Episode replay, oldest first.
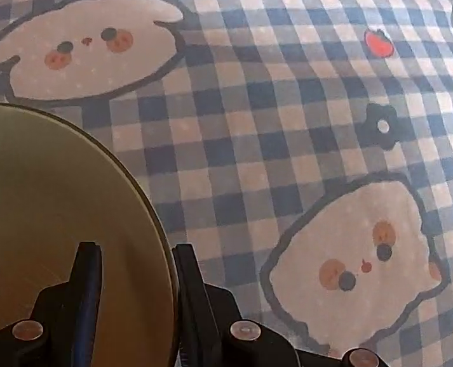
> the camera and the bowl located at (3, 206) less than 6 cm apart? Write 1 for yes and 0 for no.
0
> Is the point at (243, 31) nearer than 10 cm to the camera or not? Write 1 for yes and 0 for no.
0
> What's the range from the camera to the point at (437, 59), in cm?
approx. 24.7 cm
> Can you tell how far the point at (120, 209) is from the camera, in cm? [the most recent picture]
approx. 11.0 cm
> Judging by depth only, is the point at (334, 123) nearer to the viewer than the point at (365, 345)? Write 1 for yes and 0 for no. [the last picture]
0
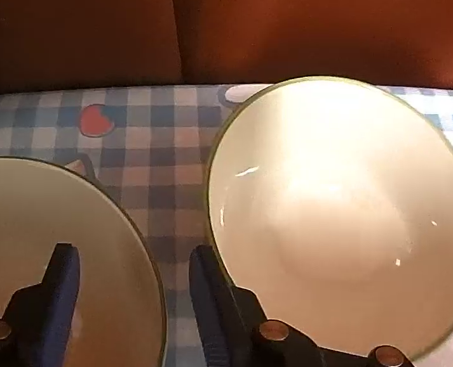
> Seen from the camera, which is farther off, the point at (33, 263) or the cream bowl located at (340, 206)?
the cream bowl located at (340, 206)
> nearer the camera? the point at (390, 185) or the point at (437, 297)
the point at (437, 297)
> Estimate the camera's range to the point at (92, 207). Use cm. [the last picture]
approx. 12.9 cm
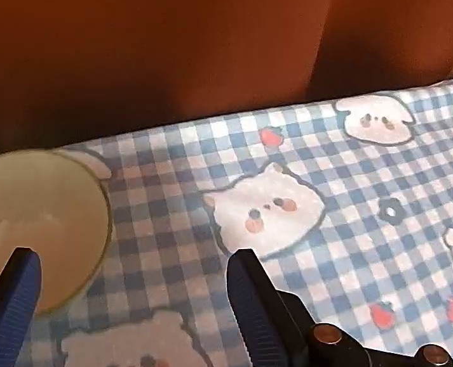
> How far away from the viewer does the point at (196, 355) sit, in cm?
approx. 25.0 cm
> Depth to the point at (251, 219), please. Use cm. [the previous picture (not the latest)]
approx. 16.8 cm
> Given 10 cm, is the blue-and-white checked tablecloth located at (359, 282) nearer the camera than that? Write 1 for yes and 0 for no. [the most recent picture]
0
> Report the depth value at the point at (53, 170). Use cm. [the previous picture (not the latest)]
approx. 13.1 cm
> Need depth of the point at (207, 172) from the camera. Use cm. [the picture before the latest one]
approx. 14.1 cm
